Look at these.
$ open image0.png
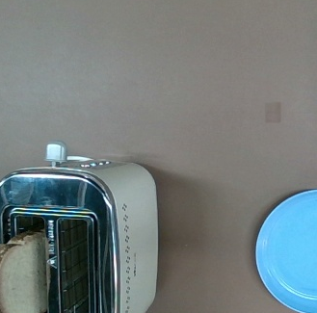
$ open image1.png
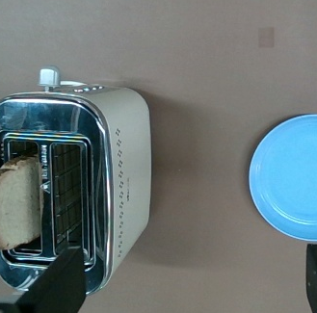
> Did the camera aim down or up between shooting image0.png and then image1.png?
down
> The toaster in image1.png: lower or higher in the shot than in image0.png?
higher
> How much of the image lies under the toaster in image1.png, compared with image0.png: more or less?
more
